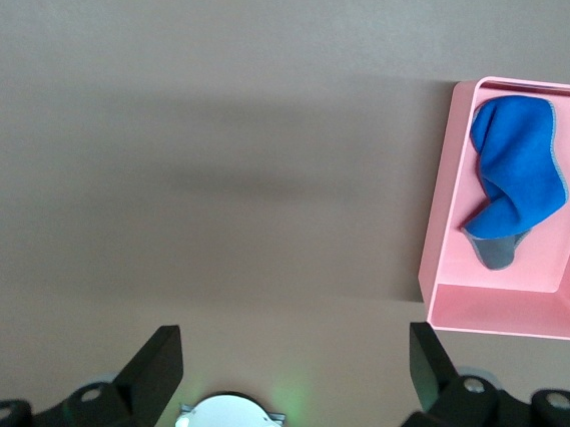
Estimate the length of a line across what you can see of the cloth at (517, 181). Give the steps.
Actual size: about 22.9 cm
Endpoints: (513, 258), (523, 96)
Size in the image = sqrt((523 - 513)^2 + (258 - 96)^2) = 162 px
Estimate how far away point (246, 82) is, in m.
0.510
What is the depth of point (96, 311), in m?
0.624
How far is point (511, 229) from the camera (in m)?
0.497
